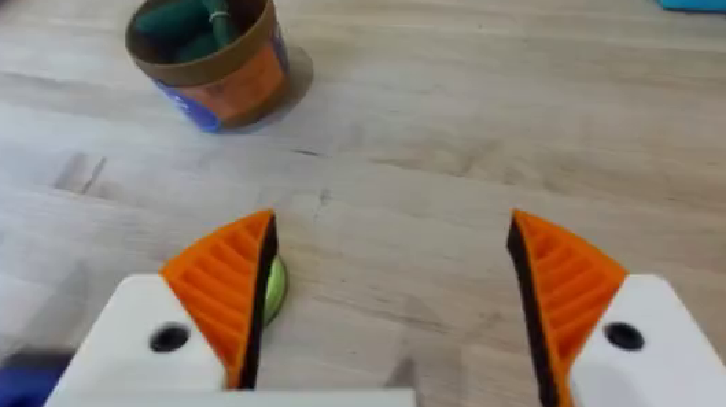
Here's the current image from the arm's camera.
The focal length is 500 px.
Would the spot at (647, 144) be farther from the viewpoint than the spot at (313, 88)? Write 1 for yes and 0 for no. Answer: 0
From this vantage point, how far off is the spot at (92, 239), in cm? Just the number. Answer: 41.3
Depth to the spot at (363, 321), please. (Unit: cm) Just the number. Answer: 32.7
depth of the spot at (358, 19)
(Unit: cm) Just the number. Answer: 44.8
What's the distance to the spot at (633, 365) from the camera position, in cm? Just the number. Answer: 10.9
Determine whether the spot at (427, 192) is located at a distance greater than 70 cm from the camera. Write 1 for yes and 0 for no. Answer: 0
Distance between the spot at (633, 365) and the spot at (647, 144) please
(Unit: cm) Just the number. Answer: 27.8
